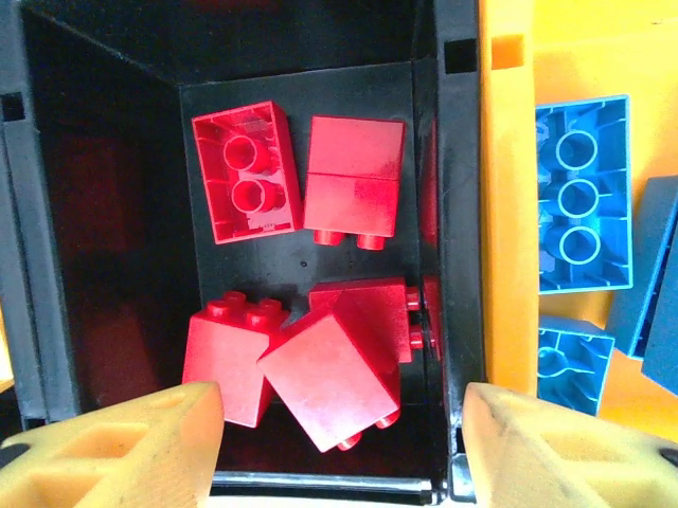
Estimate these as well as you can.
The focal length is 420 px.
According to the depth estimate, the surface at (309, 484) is 15.0 centimeters from the camera.
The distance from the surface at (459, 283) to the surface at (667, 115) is 12.0 centimeters.
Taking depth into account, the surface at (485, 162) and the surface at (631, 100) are 10.1 centimeters apart.
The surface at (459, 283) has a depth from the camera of 9.7 centimeters.
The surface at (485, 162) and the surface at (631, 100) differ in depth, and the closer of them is the surface at (485, 162).
